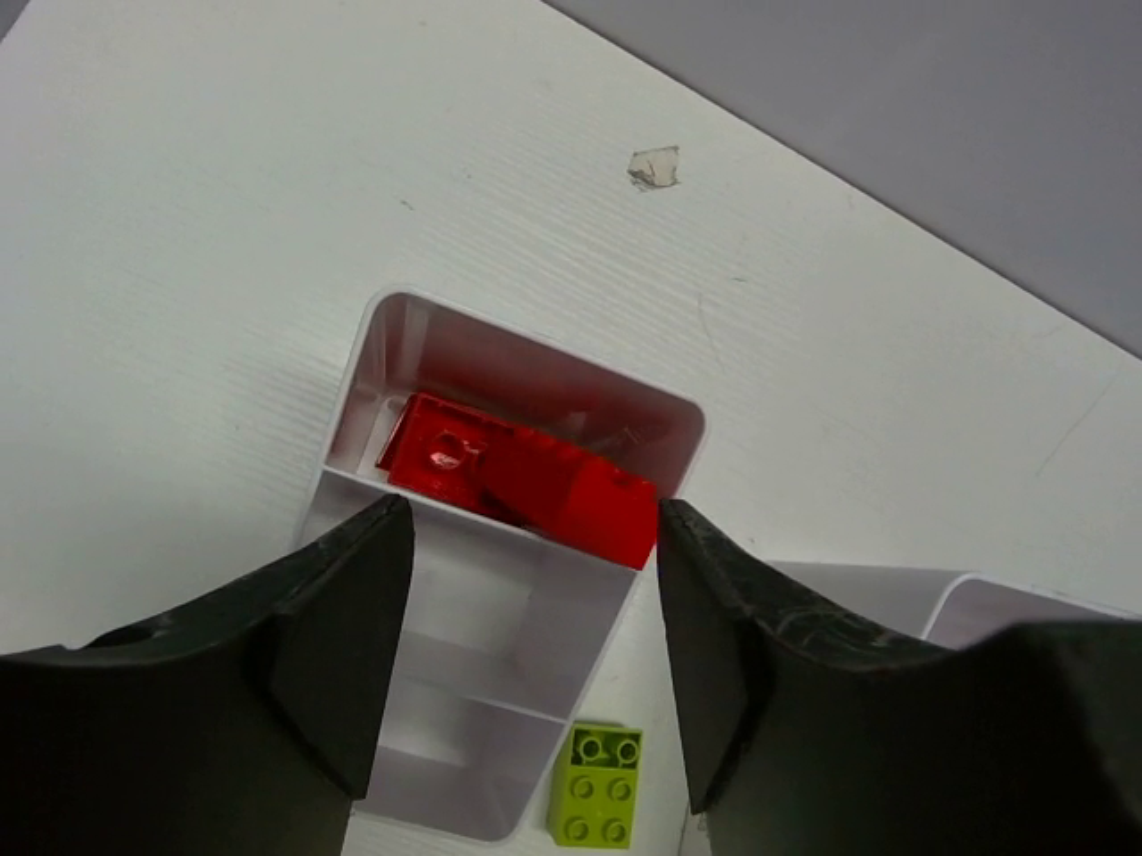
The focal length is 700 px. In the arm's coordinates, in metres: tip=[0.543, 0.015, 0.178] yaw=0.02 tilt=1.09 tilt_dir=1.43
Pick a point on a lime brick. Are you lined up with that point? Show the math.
Lime brick: pixel (598, 785)
Spot straight below the gripper: (487, 525)
Gap right in the picture ≈ 0.064 m
Gap up in the picture ≈ -0.100 m
Picture right, in the arm's axes = (cos(yaw), sin(yaw)) = (cos(0.02), sin(0.02)) = (1.000, 0.020)
Picture up, in the arm's axes = (-sin(yaw), cos(yaw)) = (-0.020, 1.000)
Move = gap right * picture right + gap up * picture up = 0.064 * (1.000, 0.020) + (-0.100) * (-0.020, 1.000) = (0.066, -0.099) m
New position = tip + move = (0.543, 0.015) + (0.066, -0.099) = (0.609, -0.084) m
Distance to move = sqrt(0.066^2 + (-0.099)^2) = 0.119 m
Lined up (within 0.02 m)? 0.119 >= 0.02, so no
